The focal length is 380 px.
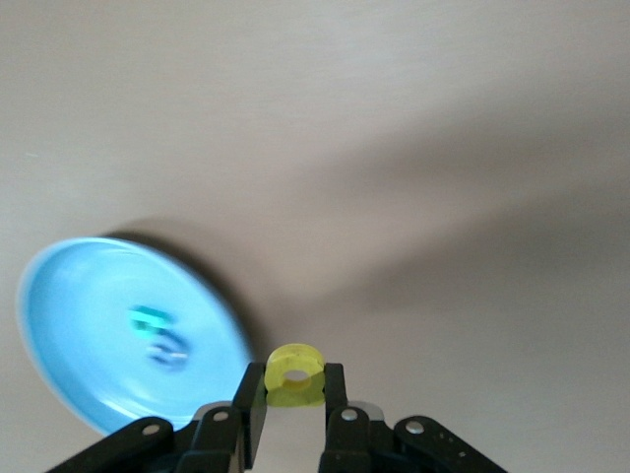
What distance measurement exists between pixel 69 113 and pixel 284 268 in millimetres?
179

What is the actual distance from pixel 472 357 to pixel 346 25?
21.1cm

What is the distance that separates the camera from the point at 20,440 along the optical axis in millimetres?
415

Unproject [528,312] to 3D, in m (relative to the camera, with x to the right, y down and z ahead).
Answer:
(0.126, 0.043, 0.227)

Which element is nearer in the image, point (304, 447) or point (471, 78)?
point (471, 78)

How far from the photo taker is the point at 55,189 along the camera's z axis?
28.1 cm

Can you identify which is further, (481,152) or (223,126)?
(223,126)

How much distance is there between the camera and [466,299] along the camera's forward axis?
23.3cm

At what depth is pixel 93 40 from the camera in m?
0.233

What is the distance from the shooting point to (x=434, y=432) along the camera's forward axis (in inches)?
4.19

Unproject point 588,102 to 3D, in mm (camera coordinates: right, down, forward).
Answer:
(131, -67, 183)

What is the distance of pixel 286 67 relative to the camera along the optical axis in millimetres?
211

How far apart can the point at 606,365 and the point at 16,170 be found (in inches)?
16.63

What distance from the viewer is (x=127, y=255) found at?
0.277 m

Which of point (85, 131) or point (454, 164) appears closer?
point (454, 164)

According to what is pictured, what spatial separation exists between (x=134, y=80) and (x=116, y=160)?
0.056 m

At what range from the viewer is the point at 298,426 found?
305 mm

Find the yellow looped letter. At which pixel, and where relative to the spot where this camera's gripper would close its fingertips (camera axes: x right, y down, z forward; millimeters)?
(295,371), offset (1, -7, -3)
